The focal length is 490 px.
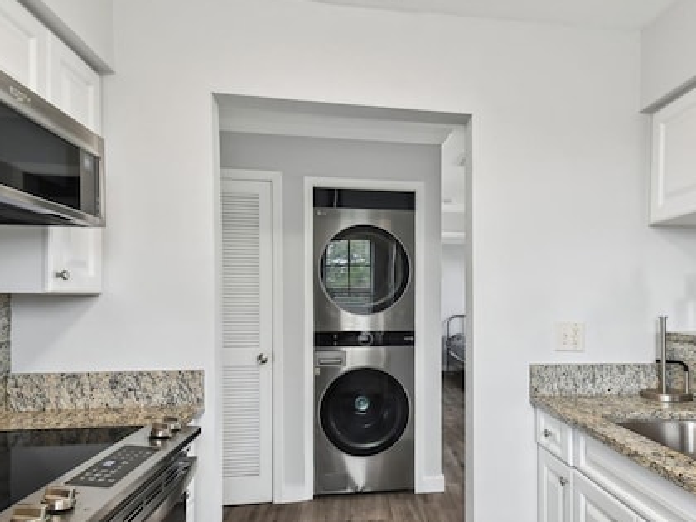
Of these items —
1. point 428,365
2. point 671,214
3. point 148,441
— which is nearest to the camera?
point 148,441

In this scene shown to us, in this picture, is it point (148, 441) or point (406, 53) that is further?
point (406, 53)

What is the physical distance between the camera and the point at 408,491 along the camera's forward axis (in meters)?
3.30

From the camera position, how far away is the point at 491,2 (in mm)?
1907

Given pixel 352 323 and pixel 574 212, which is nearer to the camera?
pixel 574 212

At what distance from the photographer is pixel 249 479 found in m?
3.23

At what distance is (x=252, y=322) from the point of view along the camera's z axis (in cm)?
329

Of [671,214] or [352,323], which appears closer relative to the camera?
[671,214]

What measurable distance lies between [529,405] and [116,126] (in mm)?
1907

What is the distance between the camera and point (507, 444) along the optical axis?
193 cm

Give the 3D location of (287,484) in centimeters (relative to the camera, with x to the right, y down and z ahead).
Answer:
(-38, 147, 324)

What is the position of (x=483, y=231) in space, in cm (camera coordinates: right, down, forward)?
(56, -12, 197)

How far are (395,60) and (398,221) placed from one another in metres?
1.48

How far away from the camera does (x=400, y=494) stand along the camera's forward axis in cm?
326

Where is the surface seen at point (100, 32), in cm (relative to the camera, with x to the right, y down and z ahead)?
(-83, -78, 188)

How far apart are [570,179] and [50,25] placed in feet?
6.22

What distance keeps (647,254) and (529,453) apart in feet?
3.27

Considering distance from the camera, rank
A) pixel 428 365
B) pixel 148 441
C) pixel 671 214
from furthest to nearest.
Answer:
pixel 428 365 > pixel 671 214 > pixel 148 441

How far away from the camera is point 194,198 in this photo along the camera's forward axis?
195cm

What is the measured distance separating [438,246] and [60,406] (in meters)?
2.30

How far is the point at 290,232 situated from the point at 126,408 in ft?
5.53

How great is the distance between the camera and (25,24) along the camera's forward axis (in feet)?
5.12

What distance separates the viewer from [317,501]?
10.6ft
